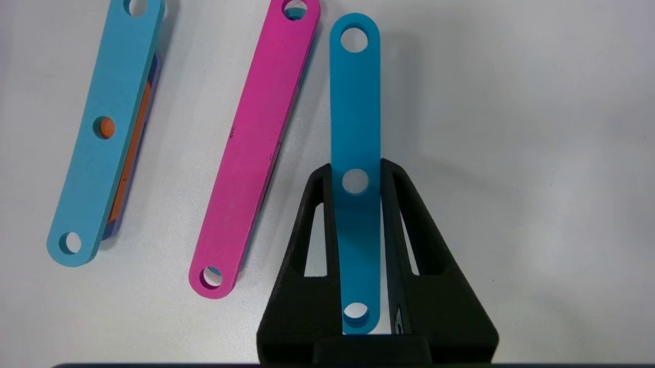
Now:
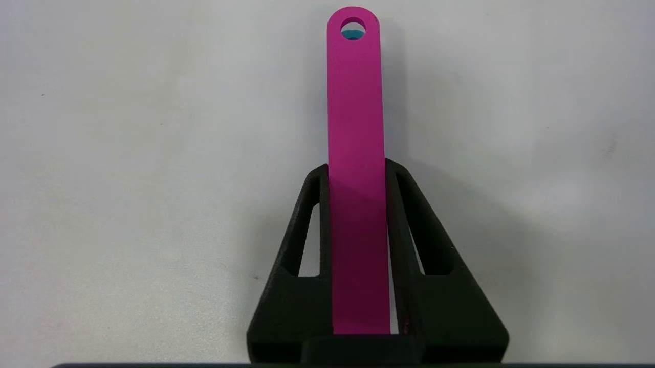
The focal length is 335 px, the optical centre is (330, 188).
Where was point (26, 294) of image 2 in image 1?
out of view
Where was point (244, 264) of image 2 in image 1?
out of view
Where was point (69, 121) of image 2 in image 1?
out of view
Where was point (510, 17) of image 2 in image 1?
out of view
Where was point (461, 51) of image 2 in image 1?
out of view
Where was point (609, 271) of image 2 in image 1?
out of view
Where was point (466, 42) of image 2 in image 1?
out of view
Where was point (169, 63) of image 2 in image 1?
out of view
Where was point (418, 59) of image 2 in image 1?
out of view
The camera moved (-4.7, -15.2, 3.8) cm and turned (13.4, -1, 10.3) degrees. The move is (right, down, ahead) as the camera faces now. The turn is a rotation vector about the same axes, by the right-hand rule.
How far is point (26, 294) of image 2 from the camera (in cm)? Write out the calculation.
Same point in image 1: out of view, so can't triangulate
Depth ~ 13.5 cm
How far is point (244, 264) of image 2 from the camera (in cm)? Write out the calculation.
Same point in image 1: out of view, so can't triangulate
Depth ~ 13.1 cm
